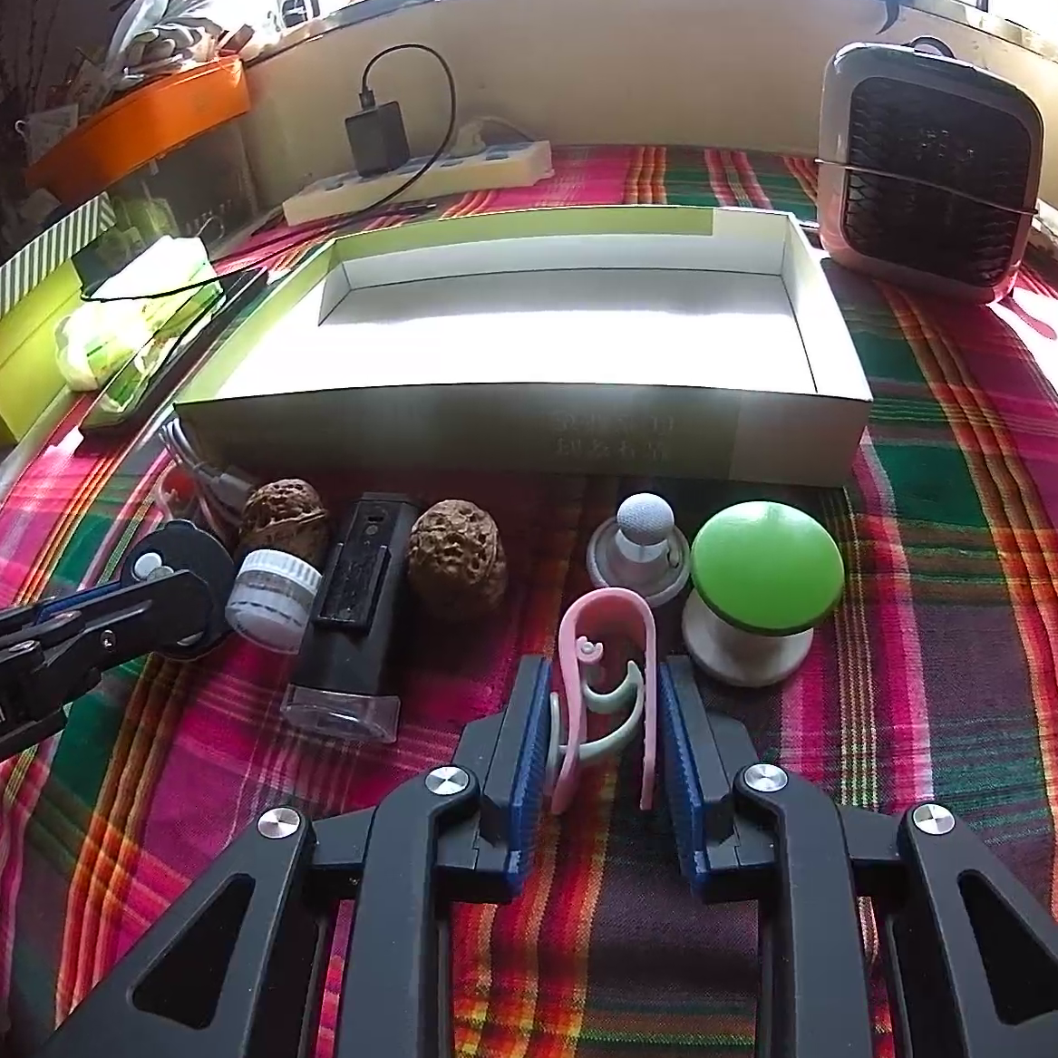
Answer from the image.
Query: Work out how far the small grey fan heater at (926, 143) is from the camera's viewpoint.
Options: 8.8 cm | 36.9 cm | 18.1 cm
Result: 18.1 cm
Query: Looking at this photo, what's the depth of the green cap at (765, 565)?
Options: 7.1 cm | 11.3 cm
Result: 11.3 cm
Query: Is the walnut at (453, 552) small enough across to fit a 1.2 cm opening?
Options: Yes | No
Result: No
Query: How far is the walnut at (453, 552) from the green cap at (765, 565)?
Options: 4.1 cm | 7.2 cm
Result: 7.2 cm
Query: Distance, the pink clip at (609, 610) to the small grey fan heater at (926, 143)?
Options: 14.4 cm | 25.9 cm
Result: 25.9 cm
